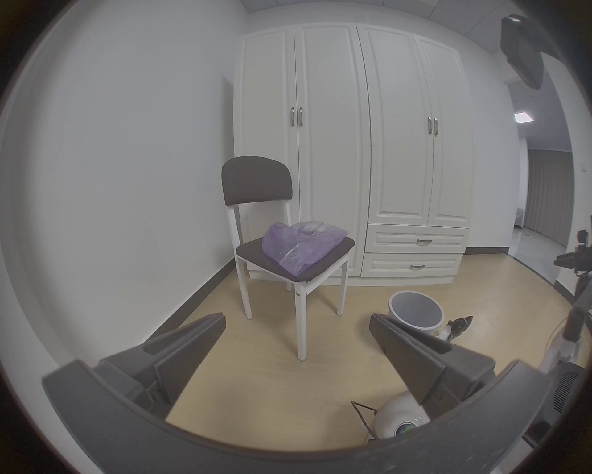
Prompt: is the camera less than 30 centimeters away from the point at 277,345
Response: no

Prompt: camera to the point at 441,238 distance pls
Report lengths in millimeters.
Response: 812 millimeters

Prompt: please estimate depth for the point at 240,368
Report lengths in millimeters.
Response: 518 millimeters

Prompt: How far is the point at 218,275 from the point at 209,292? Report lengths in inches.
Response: 6.0 inches

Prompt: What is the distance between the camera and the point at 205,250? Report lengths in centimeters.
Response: 96.3 centimeters

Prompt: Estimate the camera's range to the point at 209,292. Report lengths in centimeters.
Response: 97.4 centimeters

